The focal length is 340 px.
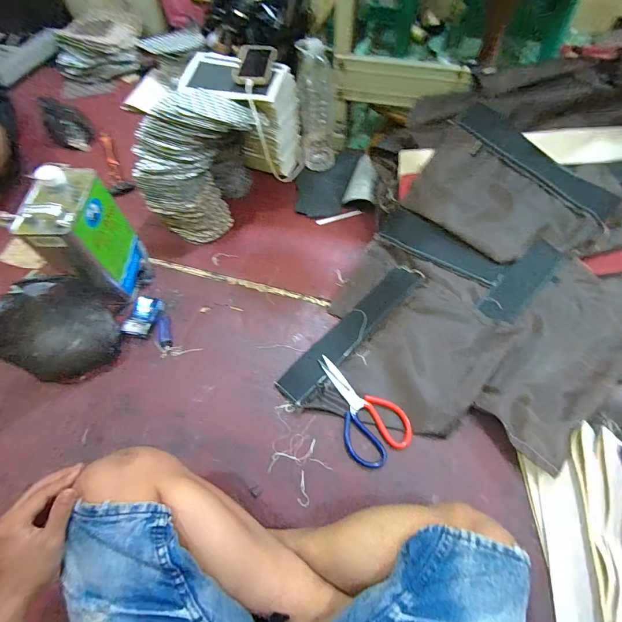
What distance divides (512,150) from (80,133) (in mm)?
1313

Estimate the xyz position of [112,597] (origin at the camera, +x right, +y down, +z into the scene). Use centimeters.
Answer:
(-22.0, 31.8, 37.7)

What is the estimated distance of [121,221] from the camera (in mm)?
778

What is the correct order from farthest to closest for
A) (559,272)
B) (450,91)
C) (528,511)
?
(450,91) → (559,272) → (528,511)

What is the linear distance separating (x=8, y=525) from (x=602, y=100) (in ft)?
4.371

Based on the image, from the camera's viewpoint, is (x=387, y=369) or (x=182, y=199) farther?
(x=182, y=199)

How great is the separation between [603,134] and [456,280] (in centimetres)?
52.3

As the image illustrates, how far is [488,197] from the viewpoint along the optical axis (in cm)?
82.7

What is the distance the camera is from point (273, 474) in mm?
632

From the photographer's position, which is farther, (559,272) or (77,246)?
(559,272)

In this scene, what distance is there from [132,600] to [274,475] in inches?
11.17

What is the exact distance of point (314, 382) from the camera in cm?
69.5

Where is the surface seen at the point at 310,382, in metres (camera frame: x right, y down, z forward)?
(-0.001, 0.147, 0.695)

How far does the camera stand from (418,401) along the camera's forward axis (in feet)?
2.186

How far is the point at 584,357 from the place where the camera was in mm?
689

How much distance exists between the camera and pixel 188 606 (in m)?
0.392

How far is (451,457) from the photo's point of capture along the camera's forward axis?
642 millimetres

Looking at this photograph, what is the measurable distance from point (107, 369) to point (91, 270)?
0.727 ft

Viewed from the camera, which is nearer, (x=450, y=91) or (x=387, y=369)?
(x=387, y=369)

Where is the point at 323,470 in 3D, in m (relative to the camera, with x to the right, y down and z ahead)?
(0.023, 0.297, 0.631)

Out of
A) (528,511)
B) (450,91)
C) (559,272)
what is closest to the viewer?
(528,511)

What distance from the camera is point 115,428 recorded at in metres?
0.701

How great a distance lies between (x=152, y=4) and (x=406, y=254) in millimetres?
1501
